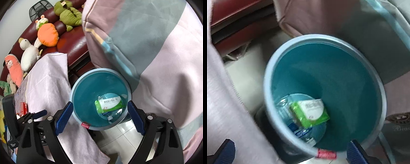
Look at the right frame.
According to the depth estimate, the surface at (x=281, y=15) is 38.3 centimeters from the camera.
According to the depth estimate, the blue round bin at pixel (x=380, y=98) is 28.7 centimeters from the camera.
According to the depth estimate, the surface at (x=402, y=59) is 23.8 centimeters from the camera.
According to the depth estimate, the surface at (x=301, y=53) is 31.3 centimeters from the camera.
